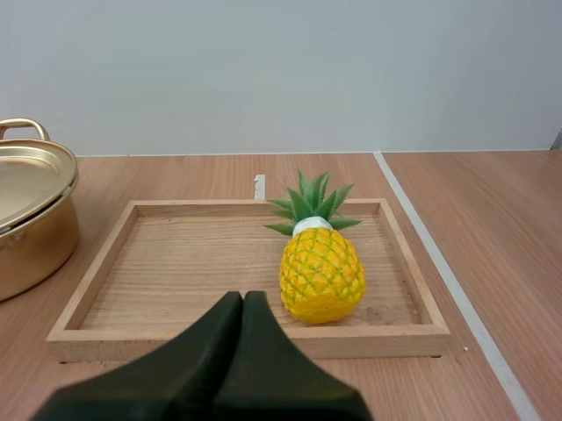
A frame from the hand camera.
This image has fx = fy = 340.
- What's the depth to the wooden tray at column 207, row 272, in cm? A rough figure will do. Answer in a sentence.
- The camera is separated from the wooden tray at column 207, row 272 by 28cm.
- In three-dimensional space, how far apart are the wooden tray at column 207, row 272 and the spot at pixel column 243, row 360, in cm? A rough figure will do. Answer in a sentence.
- Measured point to point, the wooden tray at column 207, row 272 and the spot at pixel column 243, row 360 are 22cm apart.
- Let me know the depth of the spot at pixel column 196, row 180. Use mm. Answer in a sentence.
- Seen from the camera, the spot at pixel column 196, row 180 lies at a depth of 424mm.
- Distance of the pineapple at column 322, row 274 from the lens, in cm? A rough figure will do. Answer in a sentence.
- The distance between the lens and the pineapple at column 322, row 274 is 21cm.
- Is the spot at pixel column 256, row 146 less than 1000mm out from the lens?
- Yes.
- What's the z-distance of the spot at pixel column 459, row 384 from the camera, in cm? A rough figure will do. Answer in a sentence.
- The spot at pixel column 459, row 384 appears at a camera distance of 22cm.
